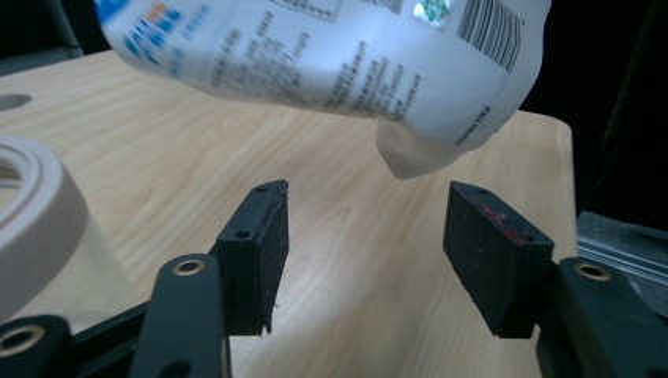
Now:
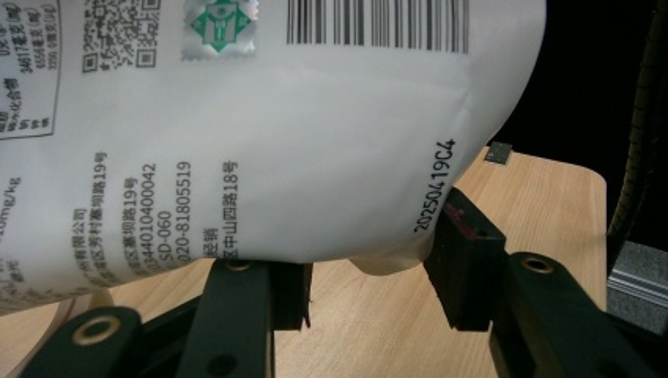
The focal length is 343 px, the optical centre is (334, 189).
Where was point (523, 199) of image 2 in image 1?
[497, 142]
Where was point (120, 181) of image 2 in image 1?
moved
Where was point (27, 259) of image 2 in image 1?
moved
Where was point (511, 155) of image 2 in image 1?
hidden
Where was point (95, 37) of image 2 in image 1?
out of view
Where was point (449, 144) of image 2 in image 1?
moved
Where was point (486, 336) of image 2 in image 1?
hidden
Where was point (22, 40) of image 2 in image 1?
out of view
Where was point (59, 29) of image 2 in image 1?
out of view
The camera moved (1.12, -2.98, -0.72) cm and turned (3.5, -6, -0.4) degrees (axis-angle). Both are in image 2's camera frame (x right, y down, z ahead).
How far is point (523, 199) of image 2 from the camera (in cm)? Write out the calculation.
Same point in image 1: (497, 142)
Lens distortion: small
With the camera's turn undone = (497, 142) rotated by (-3.5, 6, 0.4) degrees = (543, 162)
Parallax in y = 162 - 199 = -37 px
Pixels from centre = 162 - 189 = -27 px
Depth = (focal length * move down - pixels from centre * move ahead) / parallax = (343 * (-2.98) - (-27) * (-0.72)) / (-37) = (-1022.14 - 19.44) / (-37) = -1041.58 / (-37) = 28.2 cm
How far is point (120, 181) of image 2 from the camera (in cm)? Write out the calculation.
Same point in image 1: it moved, so can't triangulate
Depth ≈ 6.1 cm
